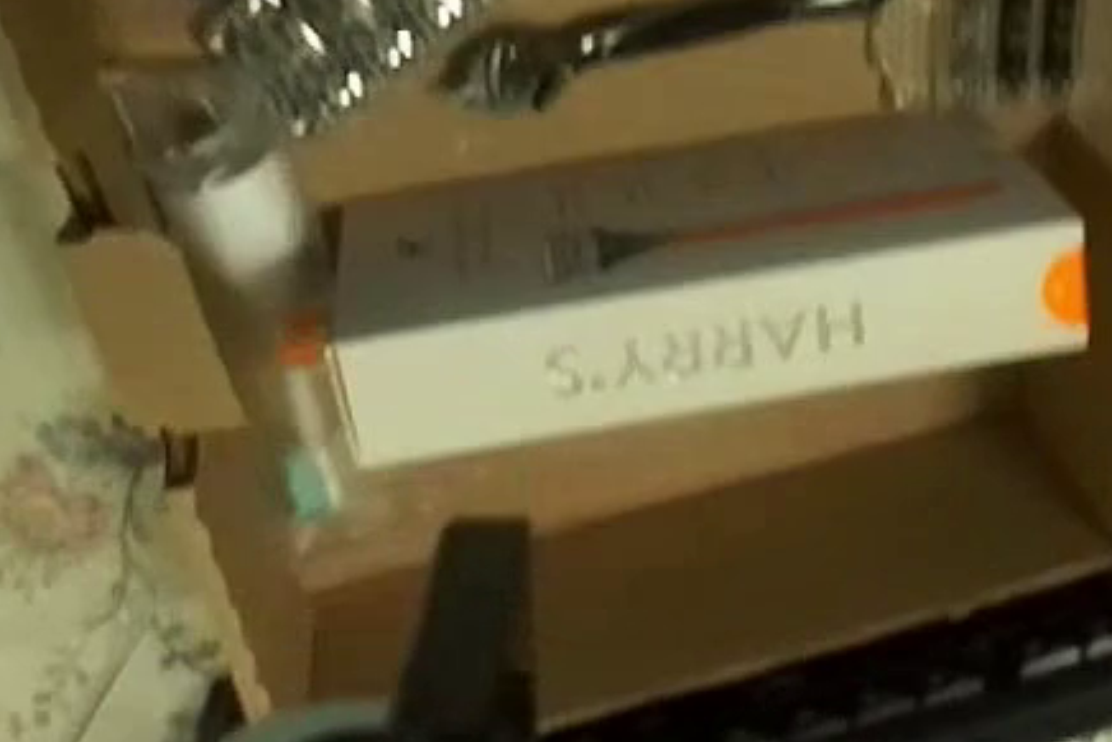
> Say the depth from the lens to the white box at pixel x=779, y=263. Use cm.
46.0 cm.
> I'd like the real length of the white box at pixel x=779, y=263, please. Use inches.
7.3 in.
